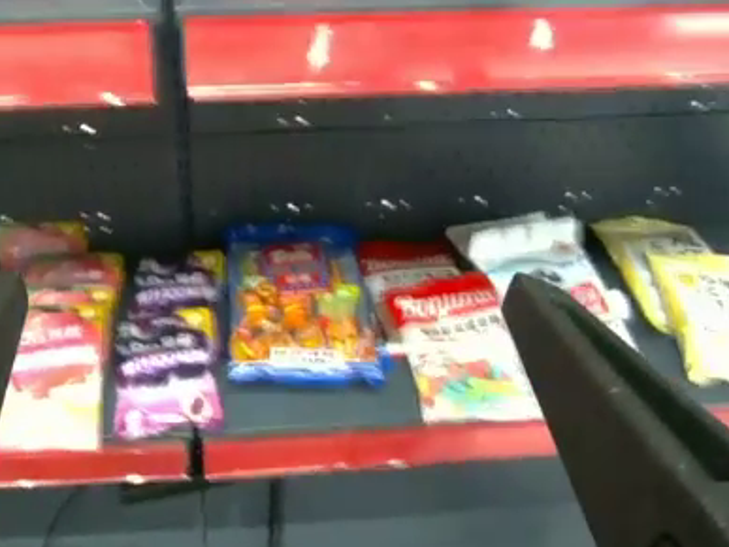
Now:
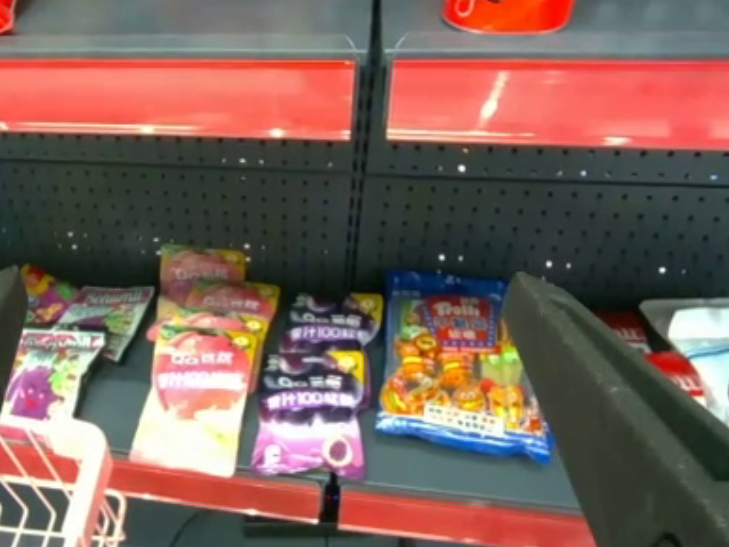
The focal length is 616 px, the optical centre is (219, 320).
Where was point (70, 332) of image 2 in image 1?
out of view
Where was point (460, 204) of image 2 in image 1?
[283, 155]
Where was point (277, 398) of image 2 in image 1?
[131, 364]
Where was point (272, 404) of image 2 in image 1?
[127, 371]
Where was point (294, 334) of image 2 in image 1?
[141, 299]
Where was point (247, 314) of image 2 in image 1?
[92, 284]
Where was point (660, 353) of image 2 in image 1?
[466, 273]
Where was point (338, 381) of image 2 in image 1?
[188, 339]
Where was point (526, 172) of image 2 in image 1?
[337, 120]
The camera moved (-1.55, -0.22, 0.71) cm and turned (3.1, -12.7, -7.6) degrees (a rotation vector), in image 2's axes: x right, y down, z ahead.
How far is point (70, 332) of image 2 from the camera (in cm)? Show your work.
Match in image 1: out of view, so can't triangulate
Depth by eye ≈ 72.2 cm
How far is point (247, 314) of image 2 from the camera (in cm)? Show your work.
Match in image 1: (92, 284)
Lens distortion: small
Corrected for the turn = (92, 284) rotated by (-3.1, 12.7, 7.6) degrees = (234, 311)
Parallax in x = 234 − 247 = -13 px
Pixels from centre = 234 − 219 = 15 px
Depth = (focal length × move right − pixels from centre × move ahead) ÷ parallax = (616 × (-1.55) − 15 × 0.71) ÷ (-13) = (-954.8 − 10.65) ÷ (-13) = -965.45 ÷ (-13) = 74.3 cm
